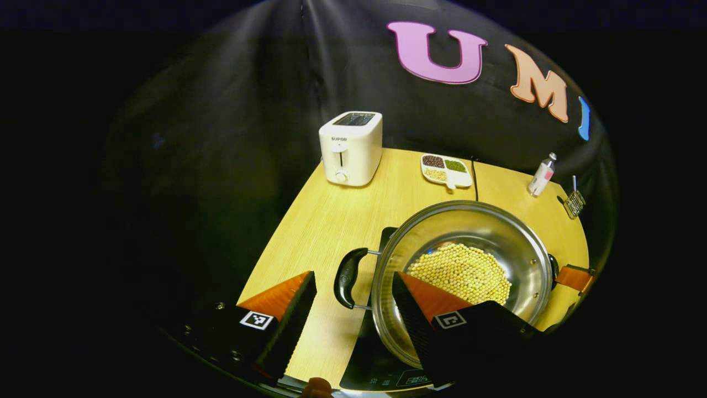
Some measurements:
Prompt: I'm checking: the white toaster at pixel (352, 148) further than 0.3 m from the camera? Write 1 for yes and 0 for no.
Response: 1

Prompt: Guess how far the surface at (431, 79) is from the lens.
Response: 0.352 m.

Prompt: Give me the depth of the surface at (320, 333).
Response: 0.197 m.

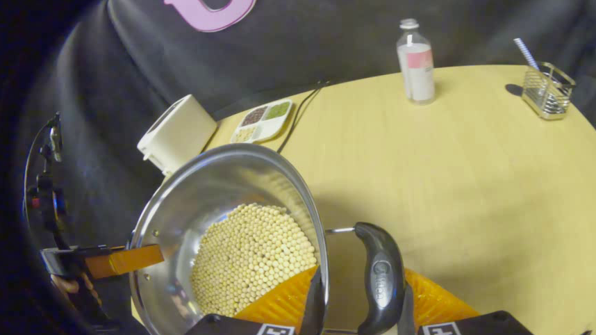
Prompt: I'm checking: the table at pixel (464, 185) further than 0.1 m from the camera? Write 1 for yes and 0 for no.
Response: 1

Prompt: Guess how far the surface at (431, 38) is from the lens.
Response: 0.394 m.

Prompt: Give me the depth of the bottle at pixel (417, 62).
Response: 0.311 m.

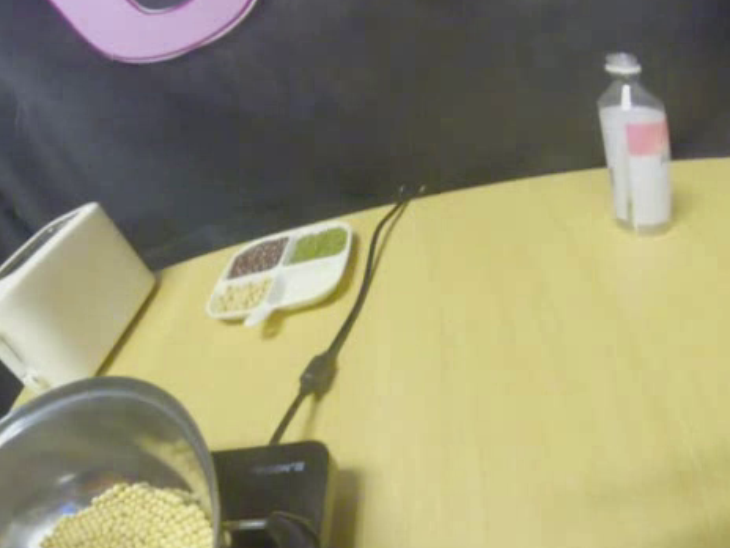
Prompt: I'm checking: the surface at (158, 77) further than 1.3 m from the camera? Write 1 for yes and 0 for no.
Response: 0

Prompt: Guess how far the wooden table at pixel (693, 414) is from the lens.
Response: 0.261 m.

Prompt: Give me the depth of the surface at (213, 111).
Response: 0.588 m.

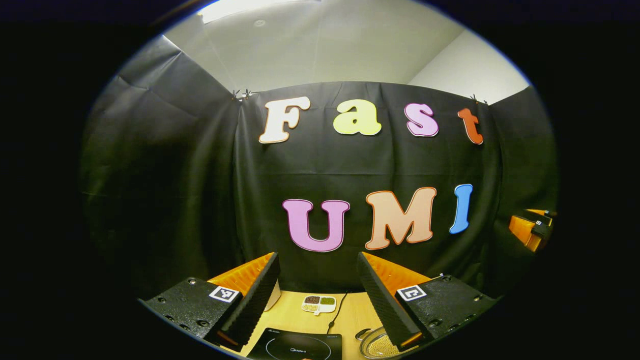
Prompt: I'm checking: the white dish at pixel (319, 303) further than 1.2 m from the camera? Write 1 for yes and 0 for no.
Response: 0

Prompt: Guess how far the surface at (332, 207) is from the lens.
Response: 0.701 m.

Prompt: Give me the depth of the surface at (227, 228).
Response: 0.713 m.

